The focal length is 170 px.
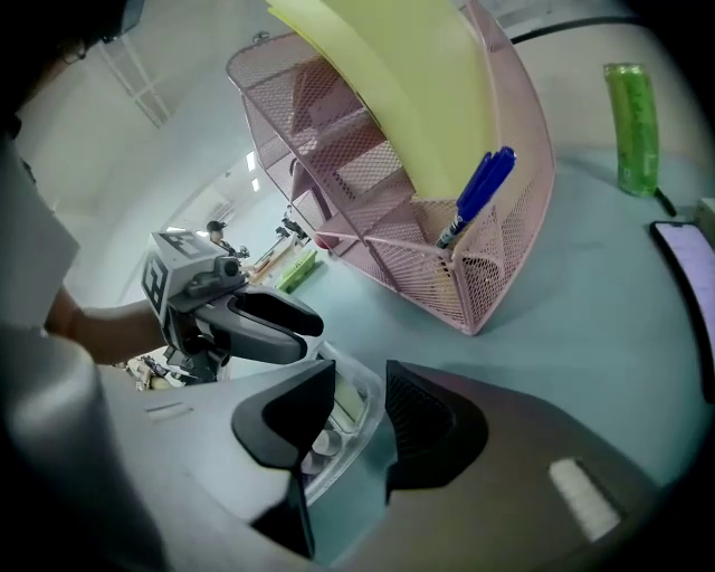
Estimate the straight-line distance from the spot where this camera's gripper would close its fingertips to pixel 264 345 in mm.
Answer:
63

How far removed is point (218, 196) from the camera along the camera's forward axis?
4.554 metres

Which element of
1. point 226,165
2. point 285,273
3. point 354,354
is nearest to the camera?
point 354,354

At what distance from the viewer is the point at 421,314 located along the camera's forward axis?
16.0 centimetres

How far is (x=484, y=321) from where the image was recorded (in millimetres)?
114

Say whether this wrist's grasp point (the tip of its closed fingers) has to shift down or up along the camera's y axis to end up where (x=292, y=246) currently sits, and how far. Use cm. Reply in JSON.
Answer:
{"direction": "up", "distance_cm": 35.7}

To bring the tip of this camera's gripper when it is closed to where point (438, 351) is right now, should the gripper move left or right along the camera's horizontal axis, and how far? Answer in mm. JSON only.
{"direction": "right", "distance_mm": 73}

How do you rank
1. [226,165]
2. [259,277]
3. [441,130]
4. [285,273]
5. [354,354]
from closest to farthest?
[441,130], [354,354], [285,273], [259,277], [226,165]

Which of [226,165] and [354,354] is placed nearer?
[354,354]

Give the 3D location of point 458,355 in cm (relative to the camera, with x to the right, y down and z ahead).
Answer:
(7.7, 6.0, 11.3)

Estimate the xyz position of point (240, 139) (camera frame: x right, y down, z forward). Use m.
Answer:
(-1.703, -2.012, 1.696)

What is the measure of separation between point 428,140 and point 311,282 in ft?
1.115

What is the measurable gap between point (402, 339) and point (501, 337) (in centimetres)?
8.4

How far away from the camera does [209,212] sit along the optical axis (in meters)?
4.629

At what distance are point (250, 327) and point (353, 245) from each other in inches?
11.78

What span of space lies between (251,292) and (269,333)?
74 mm

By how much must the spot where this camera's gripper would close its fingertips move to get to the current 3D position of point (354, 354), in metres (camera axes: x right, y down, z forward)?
(0.003, 0.027, 0.061)

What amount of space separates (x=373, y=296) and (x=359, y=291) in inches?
1.32

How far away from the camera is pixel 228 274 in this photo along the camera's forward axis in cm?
15.3

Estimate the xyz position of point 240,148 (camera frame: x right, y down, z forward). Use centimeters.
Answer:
(-172.0, -190.2, 177.1)

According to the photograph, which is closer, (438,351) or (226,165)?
(438,351)

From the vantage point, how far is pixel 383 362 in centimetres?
14.3

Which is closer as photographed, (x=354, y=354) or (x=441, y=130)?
(x=441, y=130)

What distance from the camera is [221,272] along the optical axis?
14.3cm

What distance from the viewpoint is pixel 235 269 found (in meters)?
0.159

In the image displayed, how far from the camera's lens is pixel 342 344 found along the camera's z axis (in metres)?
0.188

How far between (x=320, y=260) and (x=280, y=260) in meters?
1.213
